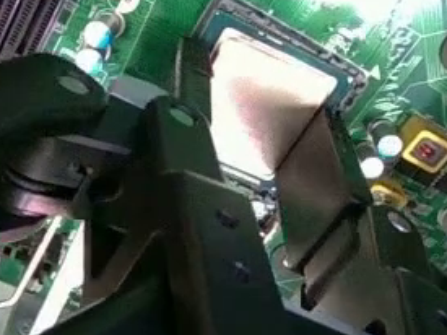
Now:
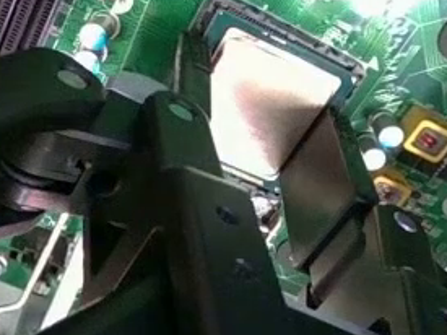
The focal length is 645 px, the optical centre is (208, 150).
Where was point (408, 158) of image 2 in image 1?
[406, 168]
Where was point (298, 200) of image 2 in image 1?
[293, 201]
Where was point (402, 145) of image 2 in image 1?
[400, 154]
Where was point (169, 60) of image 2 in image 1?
[170, 64]
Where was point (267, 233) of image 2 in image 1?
[264, 237]
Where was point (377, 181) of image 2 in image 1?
[374, 189]
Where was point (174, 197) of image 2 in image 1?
[180, 198]
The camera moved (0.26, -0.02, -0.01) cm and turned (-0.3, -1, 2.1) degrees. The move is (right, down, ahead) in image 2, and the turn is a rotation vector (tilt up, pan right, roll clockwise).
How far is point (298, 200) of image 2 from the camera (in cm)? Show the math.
Same point in image 1: (293, 201)
Lens distortion: small
Without the rotation = (293, 201) rotated by (0.3, 1, -2.1) degrees = (306, 194)
Parallax in x = 306 - 298 = 8 px, too small to triangulate
Estimated depth ≈ 14.9 cm
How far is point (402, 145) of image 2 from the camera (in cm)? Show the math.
Same point in image 1: (400, 154)
Lens distortion: small
Without the rotation = (400, 154) rotated by (0.3, 1, -2.1) degrees = (412, 143)
Parallax in x = 412 - 402 = 10 px
Pixels from centre = 412 - 208 = 204 px
Depth = (focal length · move right - pixels from centre · move ahead) / parallax = (645 · 0.26 - 204 · (-0.01)) / 10 = (167.7 - (-2.04)) / 10 = 169.74 / 10 = 17.0 cm
